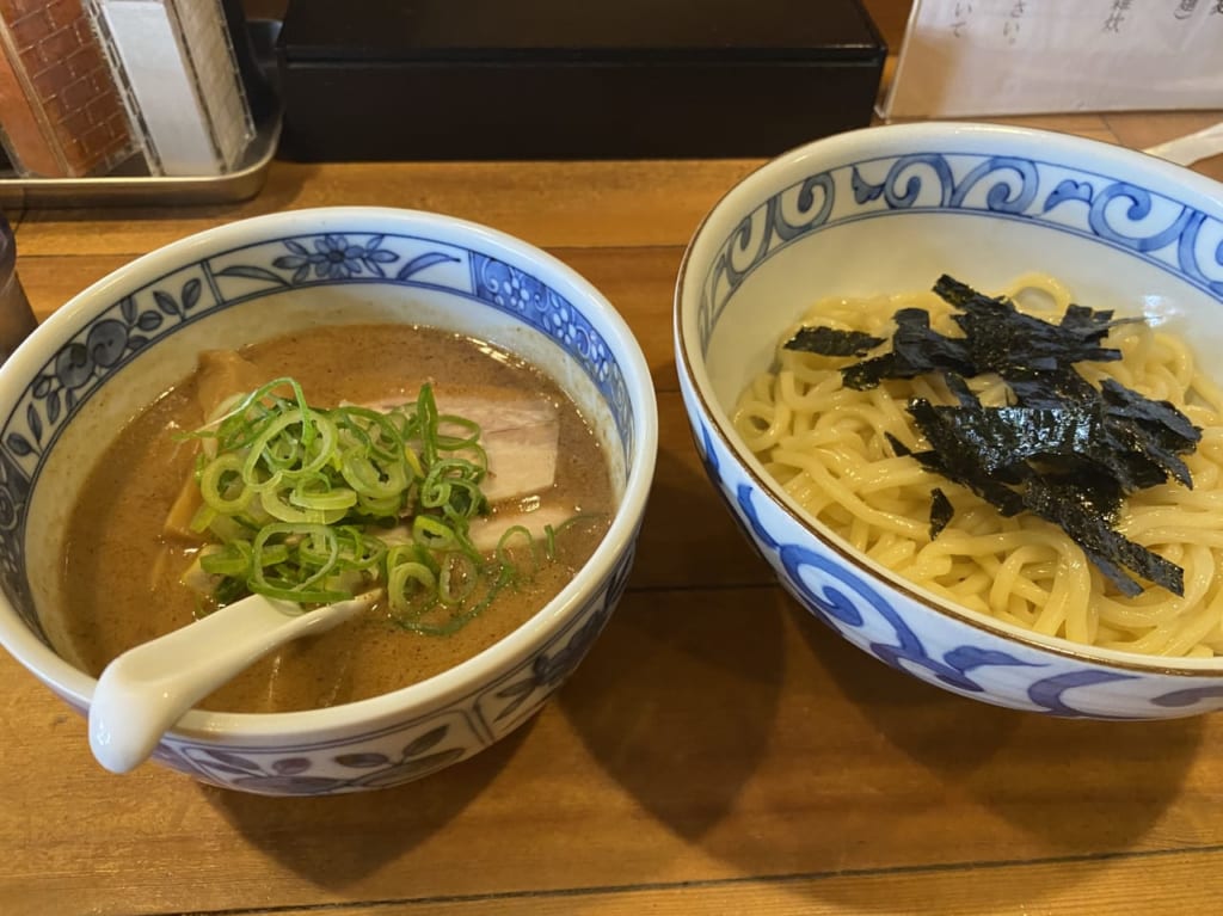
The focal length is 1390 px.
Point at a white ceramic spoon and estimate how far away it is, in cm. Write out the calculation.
Position in the image: (192, 670)
Edge pixels: (90, 731), (375, 592)
Apparent size = sqrt((375 - 90)**2 + (731 - 592)**2) = 317 px
Actual size ~ 7.5 cm
Distance = focal length * actual size / apparent size = 1390 * 7.5 / 317 = 32.9 cm
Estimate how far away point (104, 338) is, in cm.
41.3
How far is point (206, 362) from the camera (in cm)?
44.4
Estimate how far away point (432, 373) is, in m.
0.462
